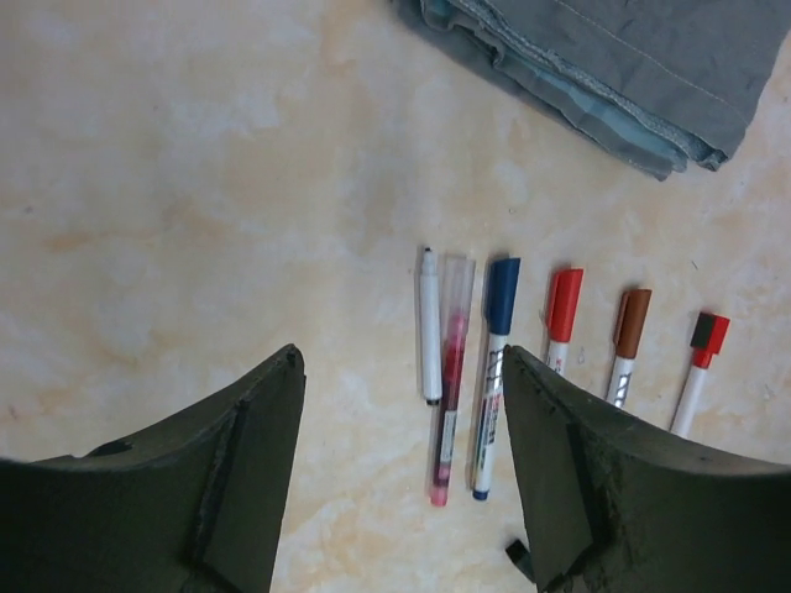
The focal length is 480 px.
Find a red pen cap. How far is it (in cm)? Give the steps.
Location: (566, 281)
Endpoints: (555, 341), (569, 269)
Span in pixels = sqrt((569 - 555)^2 + (341 - 269)^2) = 73 px
Physical span ≈ 4.0 cm
Depth = focal length * physical span / span in pixels = 480 * 4.0 / 73 = 26.3 cm
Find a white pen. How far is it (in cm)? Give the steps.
Location: (429, 281)
Endpoints: (428, 248), (432, 404)
Span in pixels = sqrt((432 - 428)^2 + (404 - 248)^2) = 156 px
Physical span ≈ 8.4 cm
Depth = focal length * physical span / span in pixels = 480 * 8.4 / 156 = 25.8 cm
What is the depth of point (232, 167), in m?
0.218
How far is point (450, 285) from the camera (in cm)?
25.4
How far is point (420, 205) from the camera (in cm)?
24.2
